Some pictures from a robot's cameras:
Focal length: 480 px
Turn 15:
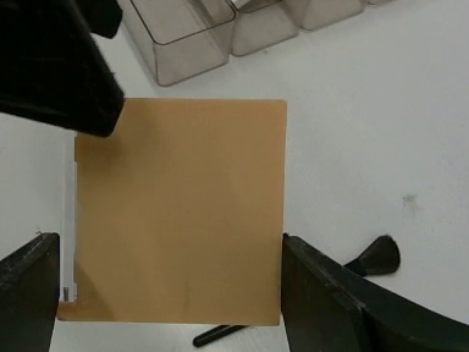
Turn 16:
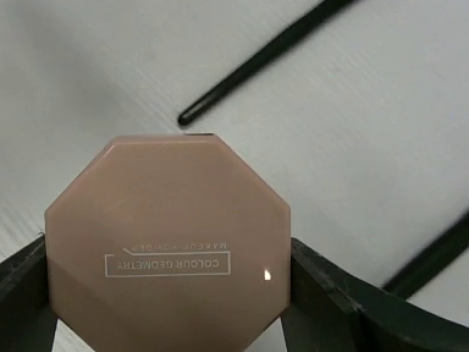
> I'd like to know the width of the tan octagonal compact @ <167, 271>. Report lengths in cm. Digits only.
6.1
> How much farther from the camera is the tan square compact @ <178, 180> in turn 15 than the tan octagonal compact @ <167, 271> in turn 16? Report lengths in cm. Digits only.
2.2
